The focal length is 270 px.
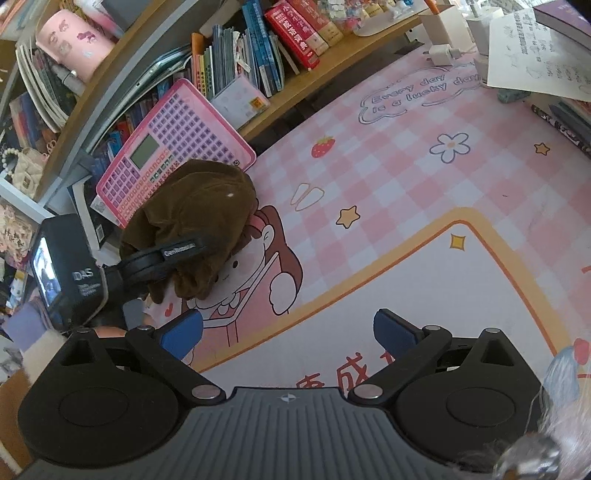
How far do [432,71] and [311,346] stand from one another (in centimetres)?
37.1

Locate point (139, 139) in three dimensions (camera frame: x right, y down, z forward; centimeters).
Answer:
(-27.7, -20.4, 43.8)

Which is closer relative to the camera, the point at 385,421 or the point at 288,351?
the point at 385,421

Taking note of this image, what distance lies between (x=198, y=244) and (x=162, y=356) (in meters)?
0.180

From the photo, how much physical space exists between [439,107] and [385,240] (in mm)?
176

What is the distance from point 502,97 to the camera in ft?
0.611

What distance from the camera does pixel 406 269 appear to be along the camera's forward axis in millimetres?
193

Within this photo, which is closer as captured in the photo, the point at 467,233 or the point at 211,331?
the point at 467,233

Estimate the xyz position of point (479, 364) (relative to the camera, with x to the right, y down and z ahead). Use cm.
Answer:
(5.3, 3.2, 5.8)

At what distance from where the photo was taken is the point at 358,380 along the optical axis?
17.3cm

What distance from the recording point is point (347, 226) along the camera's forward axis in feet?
0.826

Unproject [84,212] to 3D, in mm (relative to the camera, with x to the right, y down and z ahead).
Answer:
(-442, -77, 483)

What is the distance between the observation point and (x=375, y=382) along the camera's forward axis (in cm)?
6.0

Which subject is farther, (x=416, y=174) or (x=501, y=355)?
(x=416, y=174)

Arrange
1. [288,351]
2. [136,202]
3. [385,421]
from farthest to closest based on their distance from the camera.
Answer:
1. [136,202]
2. [288,351]
3. [385,421]

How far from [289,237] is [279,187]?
96 millimetres

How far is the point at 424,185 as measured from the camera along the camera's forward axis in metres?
0.216

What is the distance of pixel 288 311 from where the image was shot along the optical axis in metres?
0.247

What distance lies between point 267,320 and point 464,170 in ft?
0.739

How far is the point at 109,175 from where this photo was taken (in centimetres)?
46.9

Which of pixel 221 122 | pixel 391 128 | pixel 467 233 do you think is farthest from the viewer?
pixel 221 122

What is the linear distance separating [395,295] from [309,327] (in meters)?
0.076

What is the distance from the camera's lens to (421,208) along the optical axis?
20.9 cm
